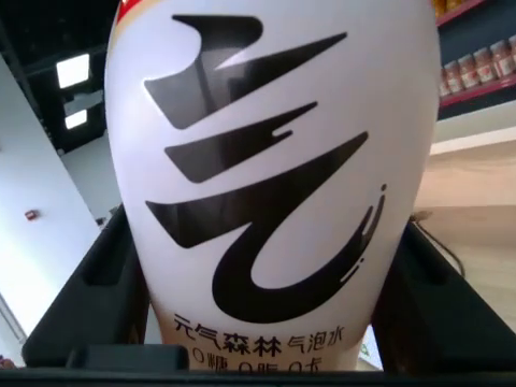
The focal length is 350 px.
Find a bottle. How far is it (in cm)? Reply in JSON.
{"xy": [240, 192], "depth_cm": 6.1}
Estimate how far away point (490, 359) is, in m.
0.06
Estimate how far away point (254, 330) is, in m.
0.07
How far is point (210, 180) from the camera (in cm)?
6.1
